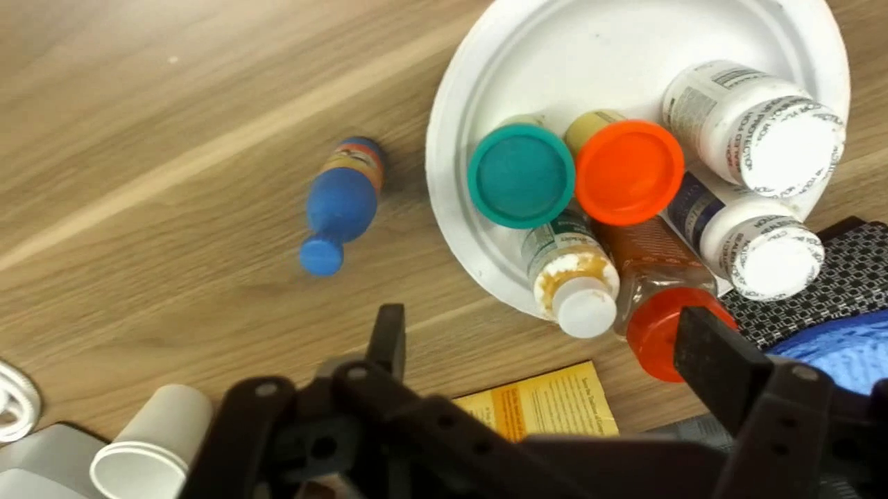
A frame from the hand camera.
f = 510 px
From the camera's view, can you rule out the white bottle at (766, 136) being to the left of the lid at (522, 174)?
A. yes B. no

A.

Nudge the lid a little rightward in the picture: are the white bottle at (766, 136) and the lid then closer together or further apart?
A. further apart B. closer together

B.

